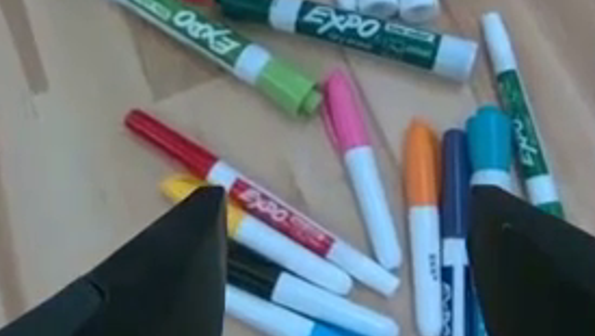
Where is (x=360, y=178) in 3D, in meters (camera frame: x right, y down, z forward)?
(0.026, 0.004, 0.299)

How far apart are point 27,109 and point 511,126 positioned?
8.61 inches

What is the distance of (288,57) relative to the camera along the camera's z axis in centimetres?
32.4

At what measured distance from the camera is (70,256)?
30.3 cm

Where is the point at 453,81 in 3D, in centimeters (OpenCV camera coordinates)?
(7.0, -4.0, 31.8)

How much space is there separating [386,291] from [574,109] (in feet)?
0.39

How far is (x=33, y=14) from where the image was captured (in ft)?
1.10

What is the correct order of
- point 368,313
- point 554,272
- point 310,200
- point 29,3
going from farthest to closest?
point 29,3
point 310,200
point 368,313
point 554,272

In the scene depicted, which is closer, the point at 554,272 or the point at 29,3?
the point at 554,272

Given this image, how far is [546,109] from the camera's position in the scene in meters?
0.31

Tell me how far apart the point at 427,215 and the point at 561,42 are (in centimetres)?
10.8

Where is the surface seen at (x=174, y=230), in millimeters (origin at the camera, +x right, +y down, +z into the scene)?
(-15, 8, 89)

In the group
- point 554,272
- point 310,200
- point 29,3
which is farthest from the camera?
point 29,3

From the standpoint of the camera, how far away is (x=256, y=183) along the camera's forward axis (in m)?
0.31

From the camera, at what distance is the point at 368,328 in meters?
0.28

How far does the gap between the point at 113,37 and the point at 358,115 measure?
124mm

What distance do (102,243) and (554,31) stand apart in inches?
8.85

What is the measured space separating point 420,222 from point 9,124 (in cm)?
19.0

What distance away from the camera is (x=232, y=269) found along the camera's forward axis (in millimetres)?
290

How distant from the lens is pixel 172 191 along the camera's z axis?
0.30 m

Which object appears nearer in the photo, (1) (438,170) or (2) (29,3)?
(1) (438,170)

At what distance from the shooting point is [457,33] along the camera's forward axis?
324mm

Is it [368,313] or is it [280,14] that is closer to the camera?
[368,313]
